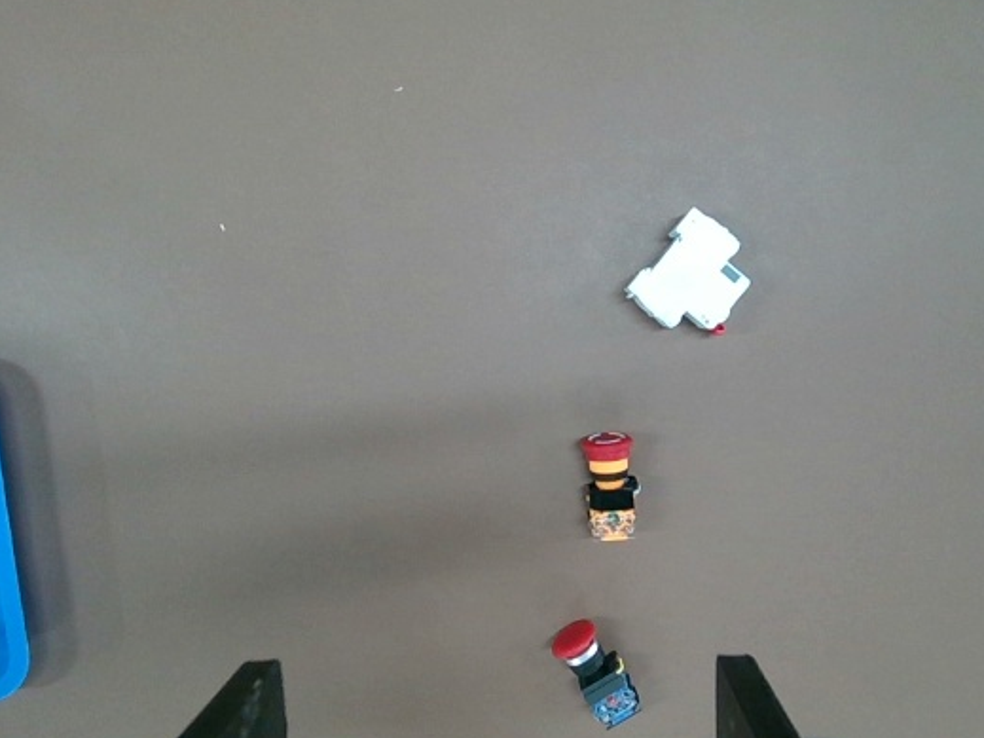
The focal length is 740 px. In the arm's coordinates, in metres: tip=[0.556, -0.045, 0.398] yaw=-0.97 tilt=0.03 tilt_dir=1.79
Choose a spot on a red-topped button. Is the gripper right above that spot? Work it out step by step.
Red-topped button: pixel (575, 638)
Going straight down, the gripper lands at: (543, 425)
Offset right in the picture ≈ 0.024 m
Offset up in the picture ≈ -0.162 m
Picture right, in the arm's axes = (cos(yaw), sin(yaw)) = (cos(-0.97), sin(-0.97)) = (0.565, -0.825)
Picture up, in the arm's axes = (-sin(yaw), cos(yaw)) = (0.825, 0.565)
Move = offset right × picture right + offset up × picture up = 0.024 × (0.565, -0.825) + (-0.162) × (0.825, 0.565) = (-0.120, -0.111) m
New position = tip + move = (0.556, -0.045) + (-0.120, -0.111) = (0.436, -0.156) m
Length of the move = √((-0.120)² + (-0.111)²) = 0.163 m
Lined up (within 0.02 m)? 0.163 ≥ 0.02, so no
